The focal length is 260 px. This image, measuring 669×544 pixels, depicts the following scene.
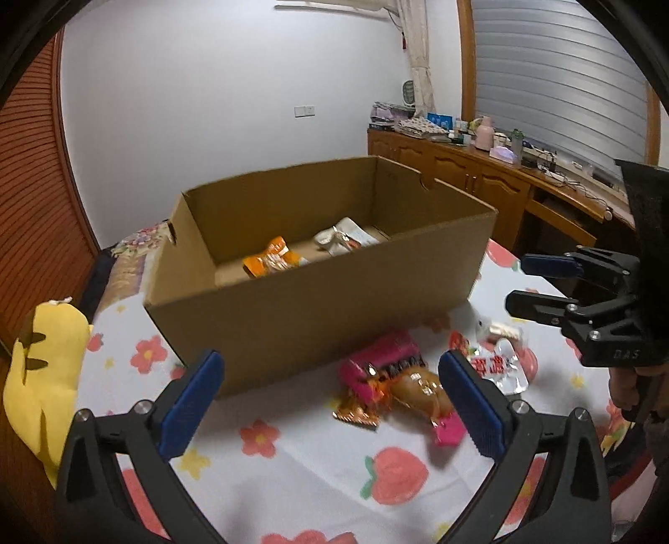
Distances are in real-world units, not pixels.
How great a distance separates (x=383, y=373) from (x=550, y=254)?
1700mm

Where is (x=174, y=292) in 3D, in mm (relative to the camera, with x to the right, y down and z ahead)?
(-120, 11, 169)

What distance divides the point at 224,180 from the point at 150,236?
0.985 meters

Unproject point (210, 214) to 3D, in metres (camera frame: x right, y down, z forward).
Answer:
(-0.168, -0.086, 0.316)

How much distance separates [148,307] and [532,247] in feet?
6.022

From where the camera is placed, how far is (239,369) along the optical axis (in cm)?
18.2

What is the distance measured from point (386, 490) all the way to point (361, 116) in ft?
7.867

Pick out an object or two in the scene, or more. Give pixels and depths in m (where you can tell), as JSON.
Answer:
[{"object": "yellow plush toy", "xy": [42, 376]}, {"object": "wooden sideboard", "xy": [501, 180], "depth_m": 1.088}, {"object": "white packet", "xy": [345, 240], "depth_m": 0.357}, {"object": "open cardboard box", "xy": [317, 301], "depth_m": 0.170}, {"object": "orange packet", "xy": [271, 261], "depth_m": 0.325}, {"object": "pink-wrapped snack", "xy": [392, 376], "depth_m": 0.190}]

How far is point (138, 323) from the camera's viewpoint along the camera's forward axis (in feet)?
0.870

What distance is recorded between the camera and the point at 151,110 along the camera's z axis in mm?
1176

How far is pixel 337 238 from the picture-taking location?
36.2 cm

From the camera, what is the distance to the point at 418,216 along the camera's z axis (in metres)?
0.325

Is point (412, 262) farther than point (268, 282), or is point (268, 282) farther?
point (412, 262)

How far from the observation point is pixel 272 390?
207mm

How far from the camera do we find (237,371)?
0.182m

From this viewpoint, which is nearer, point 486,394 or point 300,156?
point 486,394

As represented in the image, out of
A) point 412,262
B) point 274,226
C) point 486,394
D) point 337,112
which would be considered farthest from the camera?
point 337,112

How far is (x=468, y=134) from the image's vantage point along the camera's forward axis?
4.663ft
